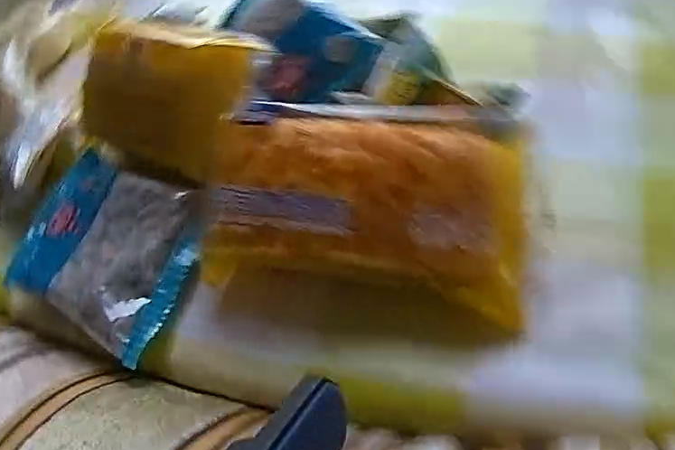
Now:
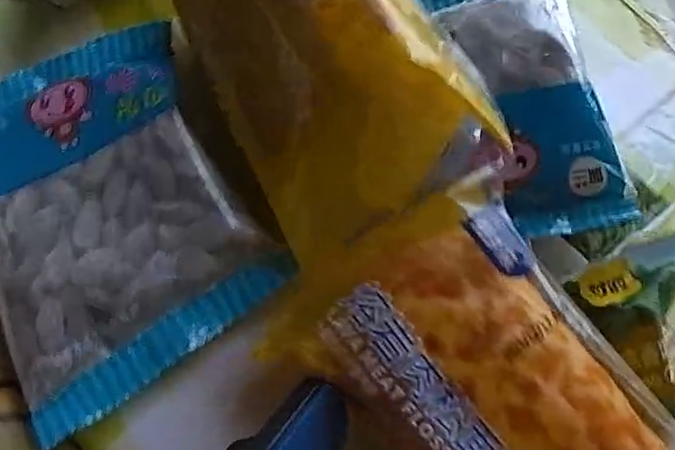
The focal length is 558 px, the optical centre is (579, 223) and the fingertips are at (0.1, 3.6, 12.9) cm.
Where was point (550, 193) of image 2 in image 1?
[329, 73]
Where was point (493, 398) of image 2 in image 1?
[304, 179]
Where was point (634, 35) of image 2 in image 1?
out of view
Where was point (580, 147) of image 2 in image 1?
[326, 36]
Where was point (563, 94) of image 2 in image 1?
[305, 17]
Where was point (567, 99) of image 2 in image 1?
[308, 18]
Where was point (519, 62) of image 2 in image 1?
[273, 21]
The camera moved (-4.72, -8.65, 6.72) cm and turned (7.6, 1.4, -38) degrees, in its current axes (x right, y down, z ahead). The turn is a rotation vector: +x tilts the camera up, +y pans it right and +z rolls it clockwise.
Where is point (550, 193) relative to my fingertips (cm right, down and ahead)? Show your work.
Match in image 1: (329, 73)
Lens distortion: too large to triangulate
Depth ≈ 17.2 cm
Right of the camera = (x - centre x) · depth / focal length = (550 - 579) · 17.2 / 558 = -0.9 cm
Down from the camera = (y - centre y) · depth / focal length = (193 - 223) · 17.2 / 558 = -0.9 cm
Offset = (right, down, depth) - fingertips = (-0.9, -0.9, 17.2) - (0.1, 3.6, 12.9) = (-1.0, -4.5, 4.3) cm
Between the fingers? no
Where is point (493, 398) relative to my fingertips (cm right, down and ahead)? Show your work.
Match in image 1: (304, 179)
Lens distortion: too large to triangulate
Depth ≈ 10.5 cm
Right of the camera = (x - centre x) · depth / focal length = (493 - 579) · 10.5 / 558 = -1.6 cm
Down from the camera = (y - centre y) · depth / focal length = (398 - 223) · 10.5 / 558 = 3.3 cm
Offset = (right, down, depth) - fingertips = (-1.6, 3.3, 10.5) - (0.1, 3.6, 12.9) = (-1.7, -0.3, -2.4) cm
Between the fingers? yes
